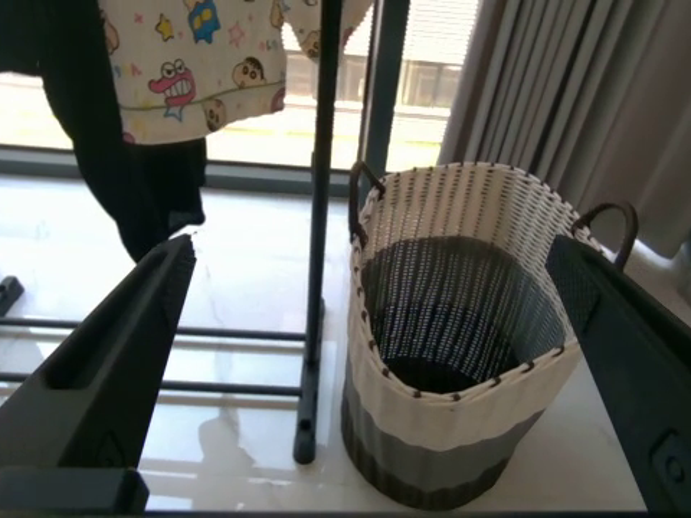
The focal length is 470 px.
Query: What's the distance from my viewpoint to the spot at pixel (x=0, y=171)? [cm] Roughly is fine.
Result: 139 cm.
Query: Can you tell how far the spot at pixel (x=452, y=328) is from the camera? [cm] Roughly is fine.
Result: 108 cm.
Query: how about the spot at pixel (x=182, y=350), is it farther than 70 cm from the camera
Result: Yes.
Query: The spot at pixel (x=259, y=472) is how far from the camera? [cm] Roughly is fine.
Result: 89 cm.
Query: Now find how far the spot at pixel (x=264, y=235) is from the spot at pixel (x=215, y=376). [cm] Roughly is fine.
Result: 52 cm.
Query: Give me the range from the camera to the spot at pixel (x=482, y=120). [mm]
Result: 1313 mm.
